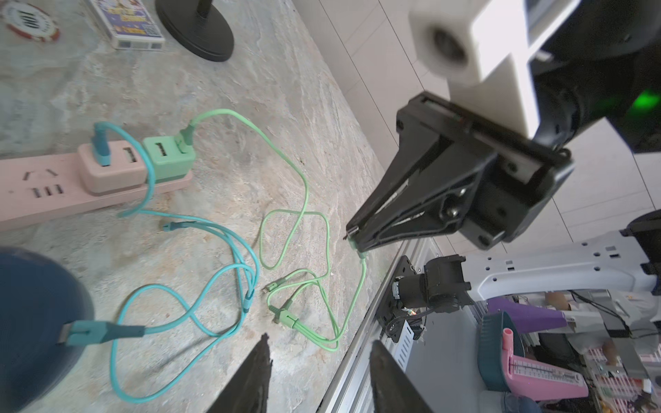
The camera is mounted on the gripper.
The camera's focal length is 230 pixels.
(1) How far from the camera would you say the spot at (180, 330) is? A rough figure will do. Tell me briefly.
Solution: Looks like 23 cm.
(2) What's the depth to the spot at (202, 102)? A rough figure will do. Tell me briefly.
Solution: Estimated at 34 cm.
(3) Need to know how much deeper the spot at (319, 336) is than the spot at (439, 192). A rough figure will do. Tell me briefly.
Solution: It's 20 cm farther away.
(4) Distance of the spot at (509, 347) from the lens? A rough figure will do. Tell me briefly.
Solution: Roughly 64 cm.
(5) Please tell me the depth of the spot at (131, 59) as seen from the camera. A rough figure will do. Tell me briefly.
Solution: Approximately 29 cm.
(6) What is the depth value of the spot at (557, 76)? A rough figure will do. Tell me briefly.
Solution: It's about 16 cm away.
